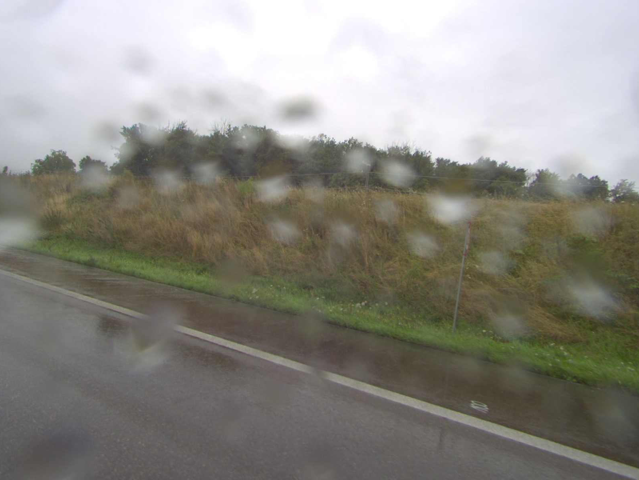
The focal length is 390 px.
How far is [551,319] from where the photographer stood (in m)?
10.5

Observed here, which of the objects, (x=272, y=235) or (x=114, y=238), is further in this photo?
(x=114, y=238)

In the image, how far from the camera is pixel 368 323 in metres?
8.96

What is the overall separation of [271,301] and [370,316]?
260 centimetres

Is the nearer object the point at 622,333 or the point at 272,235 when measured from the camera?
the point at 622,333

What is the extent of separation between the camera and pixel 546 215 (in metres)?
14.4

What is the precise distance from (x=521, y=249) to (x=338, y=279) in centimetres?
588

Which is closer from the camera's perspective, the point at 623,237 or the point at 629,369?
the point at 629,369

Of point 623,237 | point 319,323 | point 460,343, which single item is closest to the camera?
point 460,343

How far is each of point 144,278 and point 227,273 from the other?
300cm

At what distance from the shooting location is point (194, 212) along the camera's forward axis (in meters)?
18.2

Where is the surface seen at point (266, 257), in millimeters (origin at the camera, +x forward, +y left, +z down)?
(15040, 2039, 630)

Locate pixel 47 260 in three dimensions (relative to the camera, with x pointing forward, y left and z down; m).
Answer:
(15.33, 10.96, 0.80)

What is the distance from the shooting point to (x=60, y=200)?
84.5ft

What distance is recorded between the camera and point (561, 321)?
10.4 m

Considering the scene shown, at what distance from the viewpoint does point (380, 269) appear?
42.0 ft

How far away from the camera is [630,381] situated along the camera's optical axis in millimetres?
6797

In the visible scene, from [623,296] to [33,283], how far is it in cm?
1428

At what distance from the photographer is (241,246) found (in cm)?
1625

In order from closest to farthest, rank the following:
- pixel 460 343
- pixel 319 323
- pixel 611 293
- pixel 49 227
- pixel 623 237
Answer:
pixel 460 343 < pixel 319 323 < pixel 611 293 < pixel 623 237 < pixel 49 227

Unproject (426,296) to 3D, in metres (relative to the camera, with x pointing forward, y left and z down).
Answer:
(11.47, -3.06, 1.56)

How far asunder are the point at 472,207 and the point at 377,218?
3643 mm

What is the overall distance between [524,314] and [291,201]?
1087 cm
